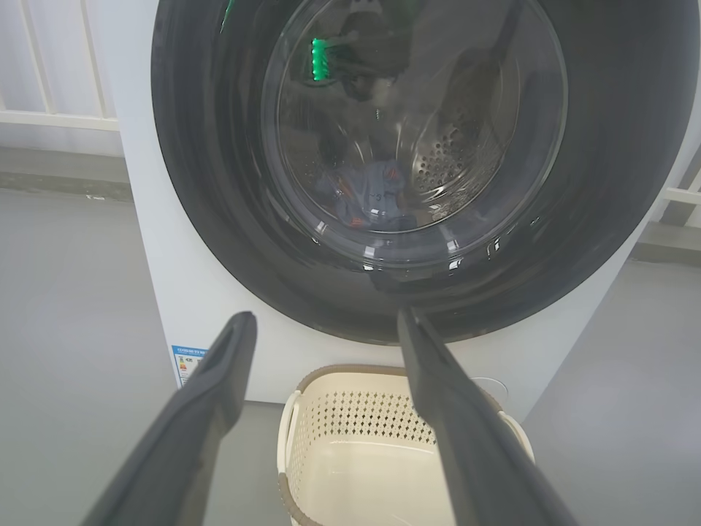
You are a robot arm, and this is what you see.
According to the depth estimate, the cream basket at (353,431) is 55.6 centimeters from the camera.
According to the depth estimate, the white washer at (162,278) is 44.1 centimeters from the camera.
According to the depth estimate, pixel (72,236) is 91.1 centimeters from the camera.
